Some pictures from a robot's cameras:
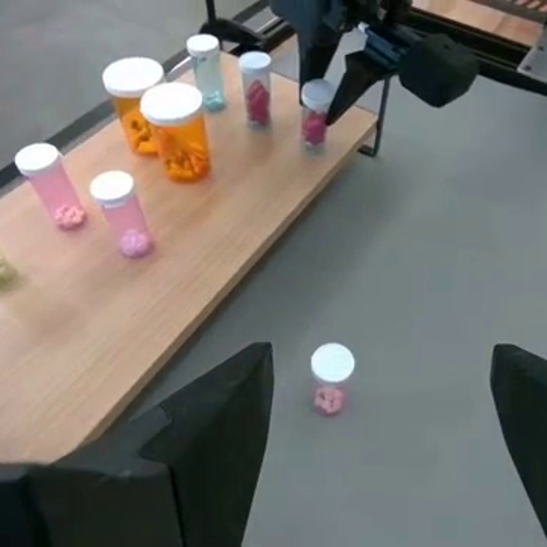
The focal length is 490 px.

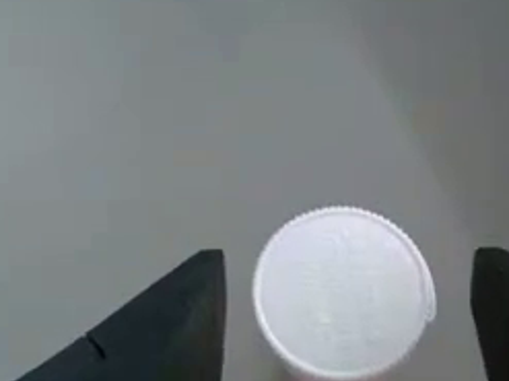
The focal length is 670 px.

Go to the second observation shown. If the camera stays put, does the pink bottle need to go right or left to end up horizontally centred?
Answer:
Left
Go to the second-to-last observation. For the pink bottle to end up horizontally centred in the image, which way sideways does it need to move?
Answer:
Right
